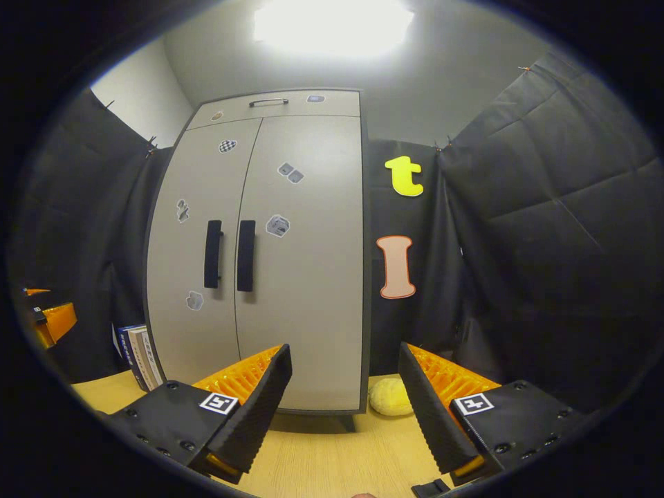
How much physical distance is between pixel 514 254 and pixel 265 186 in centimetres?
68.9

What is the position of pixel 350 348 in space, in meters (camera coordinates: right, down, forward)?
(0.029, 0.193, 0.343)

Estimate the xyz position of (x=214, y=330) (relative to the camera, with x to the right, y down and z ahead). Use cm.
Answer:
(-22.0, 16.9, 34.4)

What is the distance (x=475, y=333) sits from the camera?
2.155ft

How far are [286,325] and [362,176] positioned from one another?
0.336 m

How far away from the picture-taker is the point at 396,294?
991 mm

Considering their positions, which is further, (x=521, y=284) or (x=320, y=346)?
(x=521, y=284)

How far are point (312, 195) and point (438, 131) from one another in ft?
3.732

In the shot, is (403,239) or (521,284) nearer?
(521,284)

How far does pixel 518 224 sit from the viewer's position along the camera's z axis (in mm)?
477

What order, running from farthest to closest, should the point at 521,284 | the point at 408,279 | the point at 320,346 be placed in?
the point at 408,279 > the point at 521,284 > the point at 320,346

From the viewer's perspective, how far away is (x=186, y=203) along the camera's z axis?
15.03 inches

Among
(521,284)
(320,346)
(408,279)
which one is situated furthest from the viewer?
(408,279)

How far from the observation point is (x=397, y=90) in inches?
37.14

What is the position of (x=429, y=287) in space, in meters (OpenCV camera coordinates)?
(0.469, 0.209, 0.977)

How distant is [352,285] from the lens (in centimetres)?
36.4

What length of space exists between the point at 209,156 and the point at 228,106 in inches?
8.14

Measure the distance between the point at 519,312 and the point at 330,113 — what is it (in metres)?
0.798

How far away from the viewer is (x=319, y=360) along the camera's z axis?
1.113 ft

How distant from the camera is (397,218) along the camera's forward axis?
104.5cm

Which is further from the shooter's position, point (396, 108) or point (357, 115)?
point (396, 108)

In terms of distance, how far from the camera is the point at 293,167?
40.1 centimetres

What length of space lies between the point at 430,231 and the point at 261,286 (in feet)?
2.954
